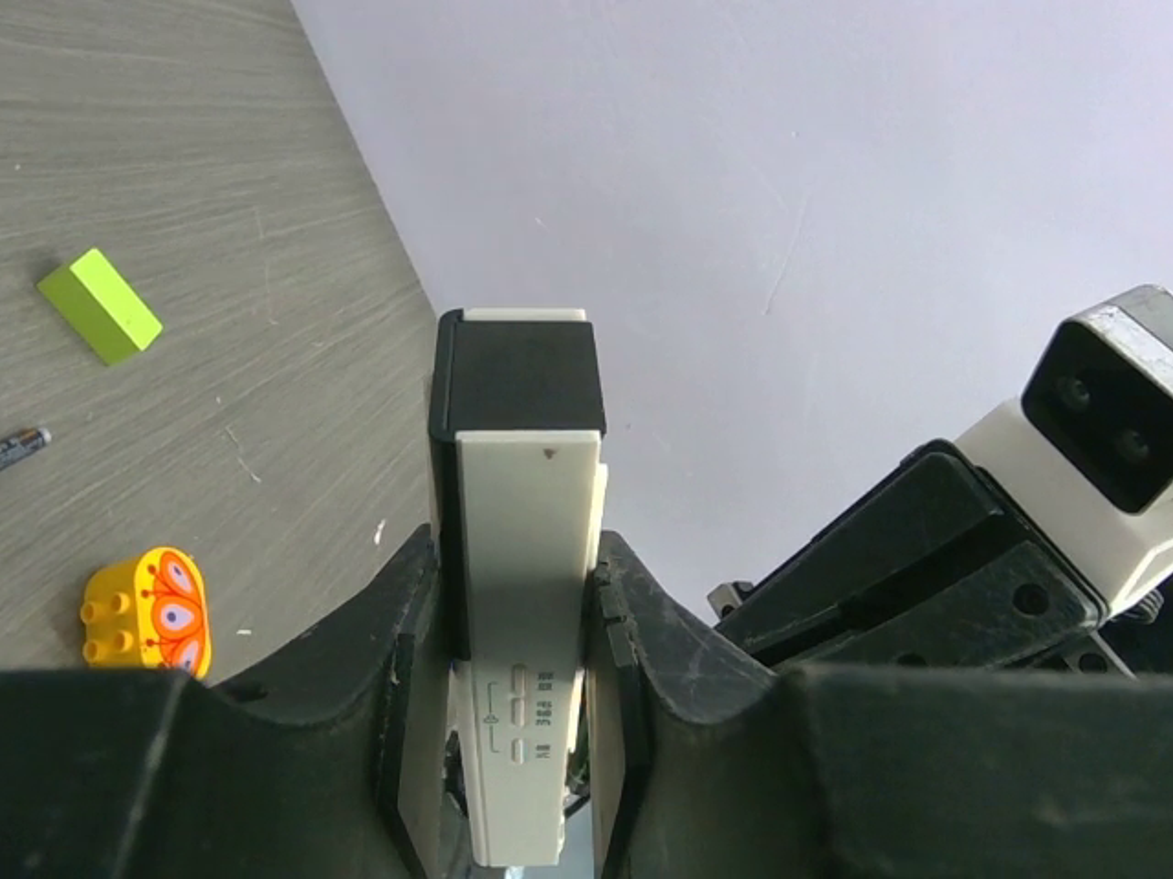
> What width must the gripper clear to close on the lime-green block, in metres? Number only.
0.035
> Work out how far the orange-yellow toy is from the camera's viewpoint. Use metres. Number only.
0.333
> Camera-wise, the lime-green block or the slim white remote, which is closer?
slim white remote
